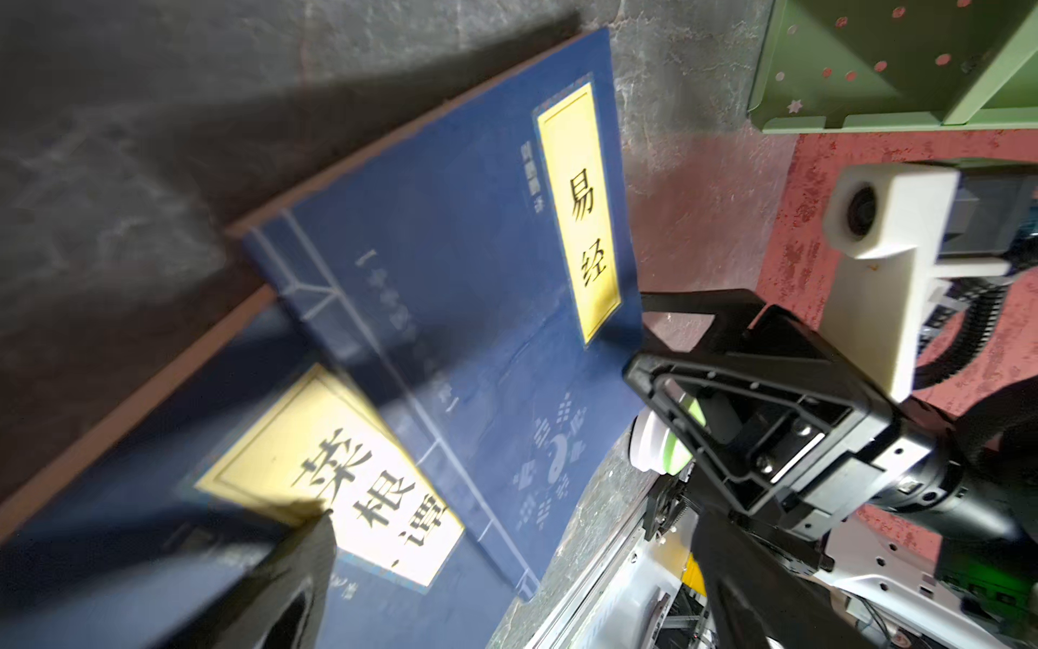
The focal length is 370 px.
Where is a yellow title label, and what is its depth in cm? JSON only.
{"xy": [567, 125], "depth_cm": 12.1}
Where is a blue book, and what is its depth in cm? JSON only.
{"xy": [448, 255], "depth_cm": 9.8}
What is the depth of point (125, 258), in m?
0.063
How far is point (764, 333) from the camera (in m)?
0.196
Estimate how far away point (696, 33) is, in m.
0.201
